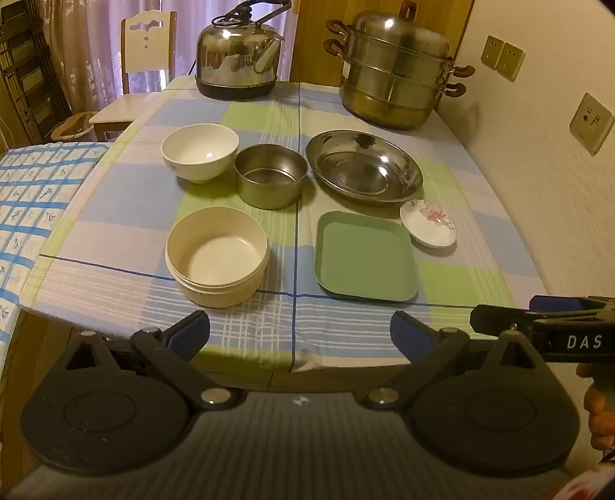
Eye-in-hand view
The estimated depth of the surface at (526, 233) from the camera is 449 millimeters.
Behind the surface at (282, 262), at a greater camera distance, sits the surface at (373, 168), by 147 millimeters.
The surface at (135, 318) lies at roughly 275 millimeters from the camera.
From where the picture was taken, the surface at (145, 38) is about 1153 millimeters away.
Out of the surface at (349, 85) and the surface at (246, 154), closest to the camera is the surface at (246, 154).
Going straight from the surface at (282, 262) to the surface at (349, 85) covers 505 millimeters.
